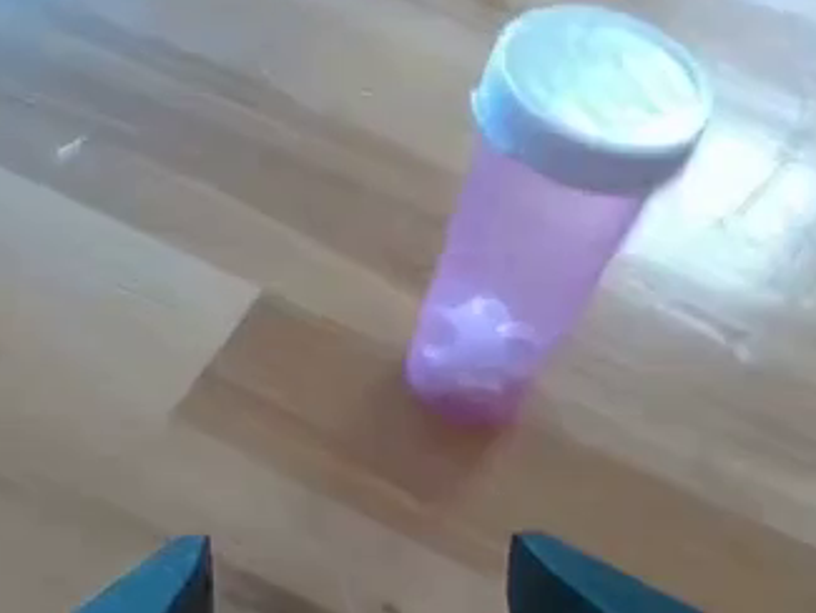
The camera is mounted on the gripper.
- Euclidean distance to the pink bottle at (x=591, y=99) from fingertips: 2.5 inches.
